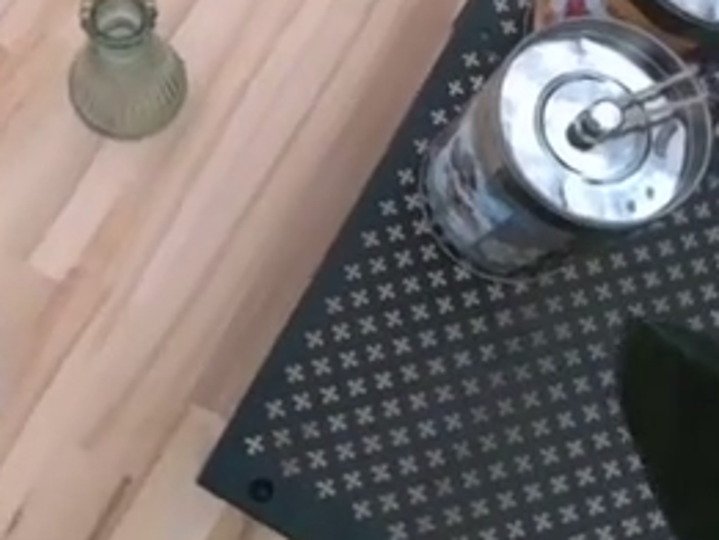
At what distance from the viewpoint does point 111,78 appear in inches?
18.34

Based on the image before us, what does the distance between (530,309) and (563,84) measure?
10.8cm

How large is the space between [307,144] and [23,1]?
19.4 cm

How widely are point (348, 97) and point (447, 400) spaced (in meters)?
0.234

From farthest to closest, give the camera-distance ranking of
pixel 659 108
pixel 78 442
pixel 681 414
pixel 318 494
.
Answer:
pixel 78 442
pixel 318 494
pixel 659 108
pixel 681 414

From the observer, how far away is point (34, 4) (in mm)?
511

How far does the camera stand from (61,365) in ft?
1.551

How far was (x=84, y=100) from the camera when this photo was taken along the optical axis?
19.34 inches

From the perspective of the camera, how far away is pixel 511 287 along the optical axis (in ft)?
1.268

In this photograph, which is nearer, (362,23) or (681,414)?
(681,414)

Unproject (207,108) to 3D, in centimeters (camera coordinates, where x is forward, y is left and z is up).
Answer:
(52.0, 9.1, 9.6)

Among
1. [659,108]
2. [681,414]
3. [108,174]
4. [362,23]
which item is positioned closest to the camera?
[681,414]

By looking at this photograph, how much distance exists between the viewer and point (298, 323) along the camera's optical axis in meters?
0.364

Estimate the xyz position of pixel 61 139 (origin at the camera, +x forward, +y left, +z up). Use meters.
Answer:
(0.498, 0.173, 0.076)

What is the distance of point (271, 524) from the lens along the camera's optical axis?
346 millimetres

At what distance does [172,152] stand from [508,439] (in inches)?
10.04

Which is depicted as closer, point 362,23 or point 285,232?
point 285,232

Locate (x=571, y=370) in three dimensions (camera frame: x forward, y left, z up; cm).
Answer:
(38.4, -8.5, -4.0)

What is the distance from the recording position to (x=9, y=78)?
0.499 m

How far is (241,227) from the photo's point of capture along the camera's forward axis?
1.669 feet

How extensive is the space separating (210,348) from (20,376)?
0.104 metres

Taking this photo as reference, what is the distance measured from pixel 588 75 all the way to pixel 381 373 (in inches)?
5.46

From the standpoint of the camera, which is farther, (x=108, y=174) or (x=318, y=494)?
(x=108, y=174)
